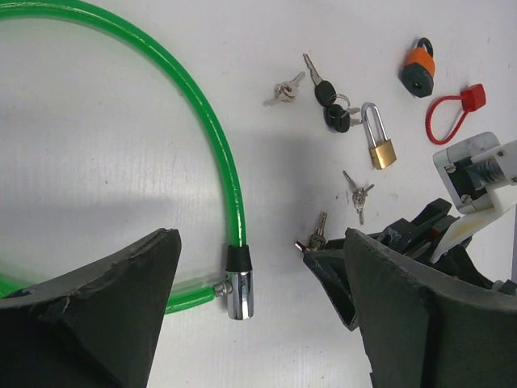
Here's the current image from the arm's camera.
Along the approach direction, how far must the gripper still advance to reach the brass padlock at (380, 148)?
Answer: Close to 18.5 cm.
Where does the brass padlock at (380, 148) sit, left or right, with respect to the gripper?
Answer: Right, as far as I can tell.
